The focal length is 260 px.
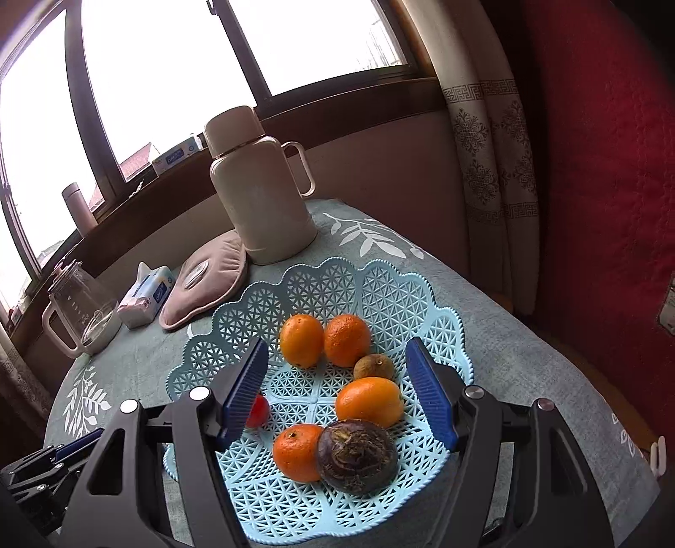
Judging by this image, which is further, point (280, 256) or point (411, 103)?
point (411, 103)

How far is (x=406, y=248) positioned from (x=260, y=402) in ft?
0.759

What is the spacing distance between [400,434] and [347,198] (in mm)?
631

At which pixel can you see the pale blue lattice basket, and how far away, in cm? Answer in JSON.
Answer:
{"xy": [380, 291], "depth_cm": 20.6}

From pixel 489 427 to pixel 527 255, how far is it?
919 millimetres

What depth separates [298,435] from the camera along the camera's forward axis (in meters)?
0.130

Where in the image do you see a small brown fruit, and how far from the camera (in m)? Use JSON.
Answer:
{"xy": [373, 367], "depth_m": 0.165}

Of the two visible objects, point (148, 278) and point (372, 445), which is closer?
point (372, 445)

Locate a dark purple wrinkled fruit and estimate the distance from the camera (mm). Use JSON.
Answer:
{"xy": [357, 455], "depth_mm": 101}

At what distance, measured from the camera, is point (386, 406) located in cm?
13.4

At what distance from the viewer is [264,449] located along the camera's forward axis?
157 millimetres

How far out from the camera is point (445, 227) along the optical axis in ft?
2.745

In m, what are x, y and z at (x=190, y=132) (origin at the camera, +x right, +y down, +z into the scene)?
(-0.424, -0.425, 0.593)

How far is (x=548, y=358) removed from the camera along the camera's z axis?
0.131 m

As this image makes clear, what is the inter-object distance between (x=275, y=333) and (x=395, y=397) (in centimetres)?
13.5

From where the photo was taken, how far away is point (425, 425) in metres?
0.120

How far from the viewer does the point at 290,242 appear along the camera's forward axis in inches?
15.33

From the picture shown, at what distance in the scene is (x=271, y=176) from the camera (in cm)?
34.4

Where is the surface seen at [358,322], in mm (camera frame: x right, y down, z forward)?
(18, 34, 187)

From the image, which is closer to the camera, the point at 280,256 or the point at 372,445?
the point at 372,445
